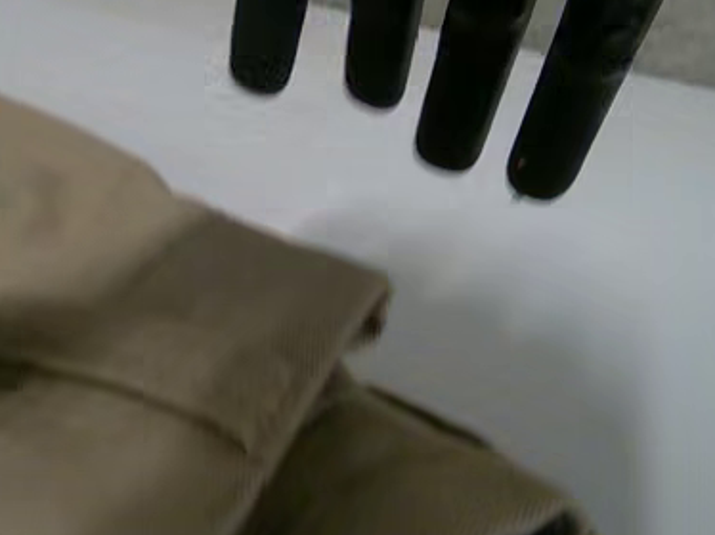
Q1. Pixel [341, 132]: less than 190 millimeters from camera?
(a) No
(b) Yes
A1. a

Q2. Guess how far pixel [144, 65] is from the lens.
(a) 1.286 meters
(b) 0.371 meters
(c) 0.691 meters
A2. b

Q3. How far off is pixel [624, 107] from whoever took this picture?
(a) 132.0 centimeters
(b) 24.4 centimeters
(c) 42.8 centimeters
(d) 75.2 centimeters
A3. c

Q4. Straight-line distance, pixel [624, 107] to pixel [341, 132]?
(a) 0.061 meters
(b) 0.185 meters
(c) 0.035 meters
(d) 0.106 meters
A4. b

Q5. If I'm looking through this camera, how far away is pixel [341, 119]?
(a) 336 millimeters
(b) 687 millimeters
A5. a

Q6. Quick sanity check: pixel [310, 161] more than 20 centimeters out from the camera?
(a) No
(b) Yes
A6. b

